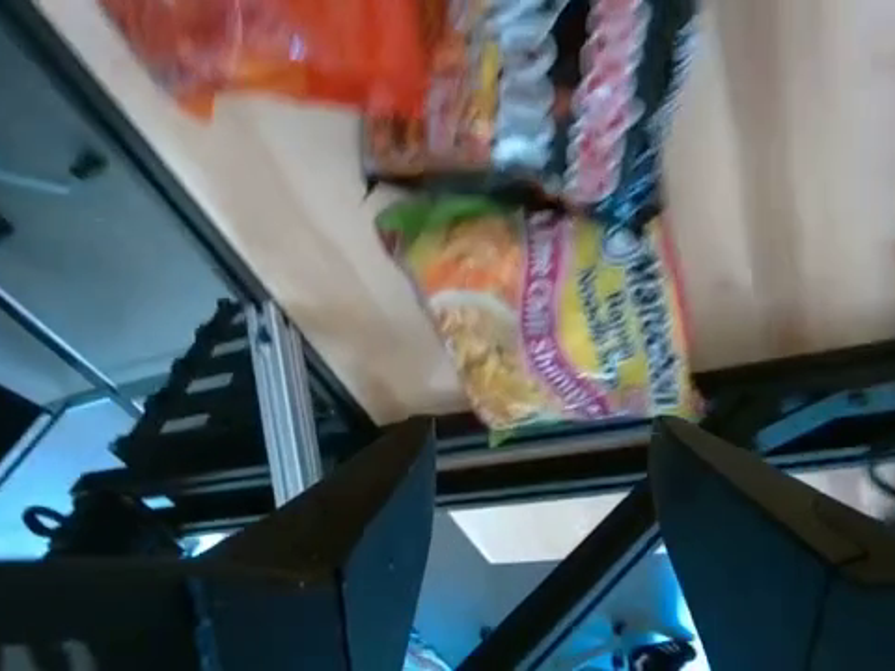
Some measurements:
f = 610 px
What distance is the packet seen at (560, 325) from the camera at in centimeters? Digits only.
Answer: 24.3
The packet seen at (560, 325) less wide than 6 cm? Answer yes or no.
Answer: no
